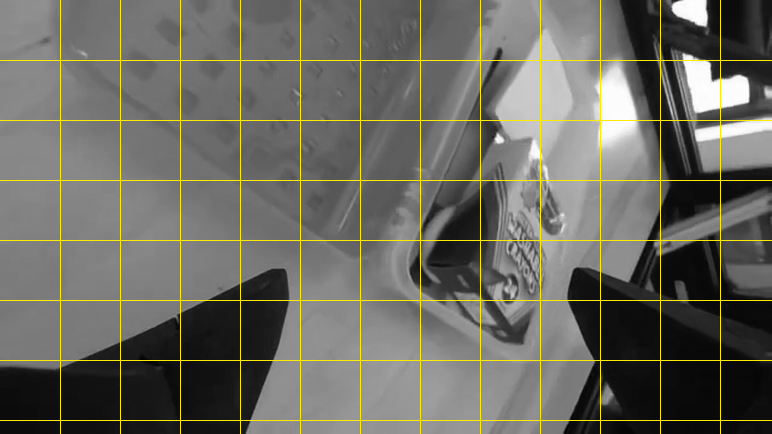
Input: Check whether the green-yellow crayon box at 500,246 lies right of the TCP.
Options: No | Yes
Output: Yes
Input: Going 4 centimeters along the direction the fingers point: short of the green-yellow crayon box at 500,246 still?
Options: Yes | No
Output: Yes
